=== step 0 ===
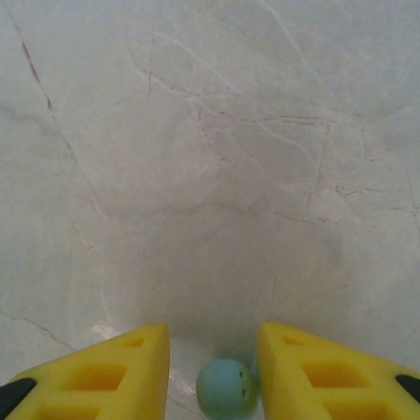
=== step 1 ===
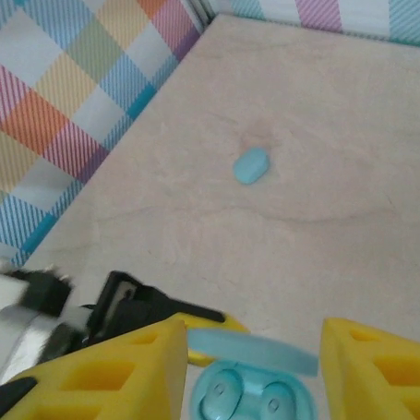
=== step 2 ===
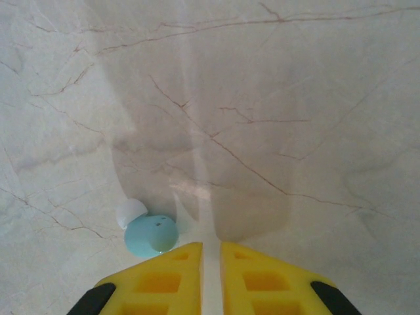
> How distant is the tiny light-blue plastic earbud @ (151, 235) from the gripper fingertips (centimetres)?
~2.3 cm.
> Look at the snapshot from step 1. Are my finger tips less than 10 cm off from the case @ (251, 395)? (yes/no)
Yes.
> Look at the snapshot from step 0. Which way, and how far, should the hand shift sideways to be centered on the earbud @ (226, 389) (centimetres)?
Right by 0.4 cm.
